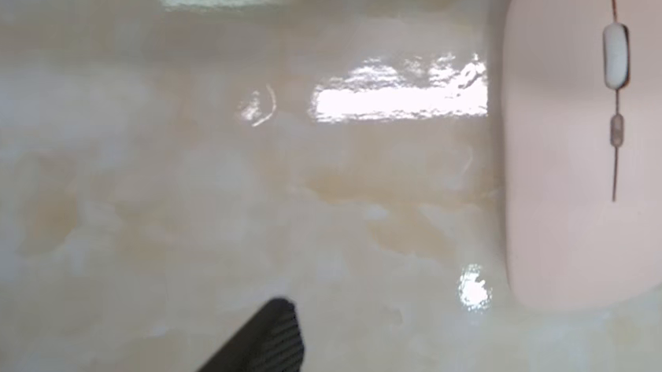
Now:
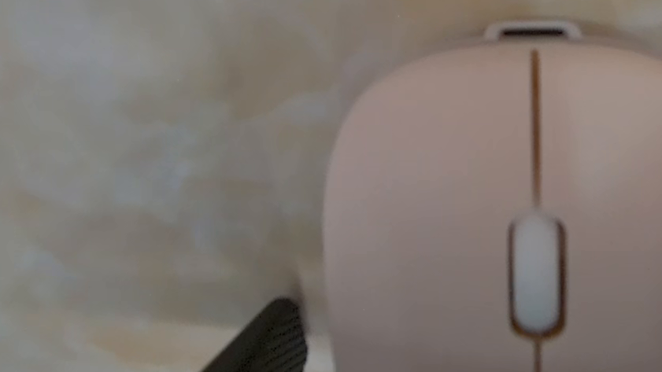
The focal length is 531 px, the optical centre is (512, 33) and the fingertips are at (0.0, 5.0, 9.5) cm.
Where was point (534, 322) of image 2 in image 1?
[615, 79]
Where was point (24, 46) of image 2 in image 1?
out of view
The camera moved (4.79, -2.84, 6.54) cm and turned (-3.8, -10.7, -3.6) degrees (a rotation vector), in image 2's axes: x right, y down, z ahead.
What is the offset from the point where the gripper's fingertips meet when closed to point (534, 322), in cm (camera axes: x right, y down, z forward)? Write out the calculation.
In image 1: (615, 79)
Lens distortion: small
Without the rotation = (615, 79) rotated by (3.8, 10.7, 3.6) degrees = (720, 55)
Shift in y = 55 - 322 = -267 px
Pixels from centre = 55 - 33 = 22 px
Depth = (focal length * move down - pixels from centre * move ahead) / shift = (531 * (-2.84) - 22 * 6.54) / (-267) = (-1508.04 - 143.88) / (-267) = -1651.92 / (-267) = 6.2 cm
Right of the camera ~ 0.3 cm
Down from the camera ~ 3.2 cm
From the fingertips = (right, down, depth) - fingertips = (0.3, 3.2, 6.2) - (0.0, 5.0, 9.5) = (0.3, -1.8, -3.3) cm
If I closed now, would that point be between the fingertips? no
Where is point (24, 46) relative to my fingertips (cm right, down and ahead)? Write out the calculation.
In image 1: out of view, so can't triangulate
Depth by eye ~ 7.6 cm
Right of the camera = (x - centre x) * depth / focal length = (24 - 512) * 7.6 / 531 = -7.0 cm
Down from the camera = (y - centre y) * depth / focal length = (46 - 33) * 7.6 / 531 = 0.2 cm
From the fingertips = (right, down, depth) - fingertips = (-7.0, 0.2, 7.6) - (0.0, 5.0, 9.5) = (-7.0, -4.8, -1.9) cm
If I closed now, would that point be between the fingertips? no
